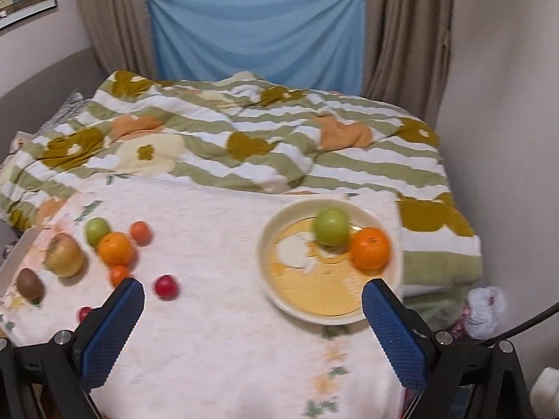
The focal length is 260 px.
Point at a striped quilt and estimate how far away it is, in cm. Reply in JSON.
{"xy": [230, 152], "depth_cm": 83.7}
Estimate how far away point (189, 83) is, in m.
1.358
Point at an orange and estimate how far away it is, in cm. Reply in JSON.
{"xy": [369, 244], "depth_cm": 30.7}
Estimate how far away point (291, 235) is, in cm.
38.1
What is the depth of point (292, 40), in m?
1.256
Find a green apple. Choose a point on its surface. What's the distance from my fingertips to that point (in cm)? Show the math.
Where the fingertips would meet: pixel (252, 280), depth ≈ 12.9 cm
Green apple: pixel (329, 225), depth ≈ 33.7 cm
Ahead = object depth - fingertip depth = 33.7 - 12.9 = 20.8 cm
Right of the fingertips ≈ 10.4 cm
Down from the fingertips ≈ -1.4 cm
Total distance = √(ahead² + right² + down²) = √(20.8² + 10.4² + (-1.4)²) = 23.3 cm
